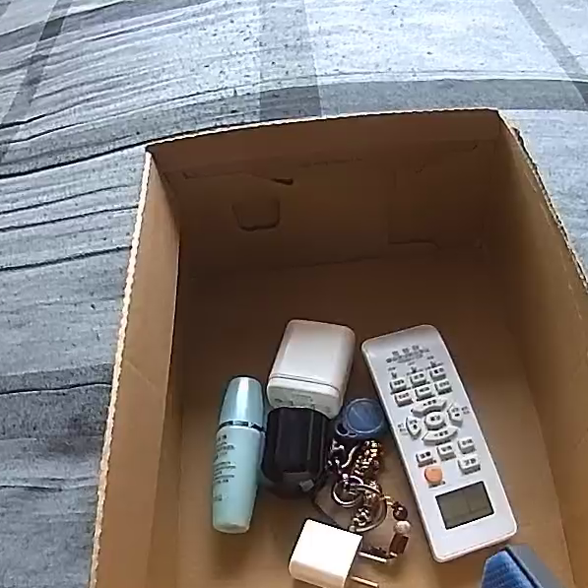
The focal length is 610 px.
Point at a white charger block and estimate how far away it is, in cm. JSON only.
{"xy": [312, 365], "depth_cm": 33.8}
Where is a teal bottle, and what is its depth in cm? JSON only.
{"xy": [238, 454], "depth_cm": 32.0}
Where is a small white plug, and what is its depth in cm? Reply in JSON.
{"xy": [329, 557], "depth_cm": 28.0}
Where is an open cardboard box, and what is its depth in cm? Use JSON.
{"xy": [130, 385], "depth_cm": 26.2}
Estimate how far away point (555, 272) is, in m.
0.272
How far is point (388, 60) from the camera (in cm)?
54.2
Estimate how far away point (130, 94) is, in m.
0.582
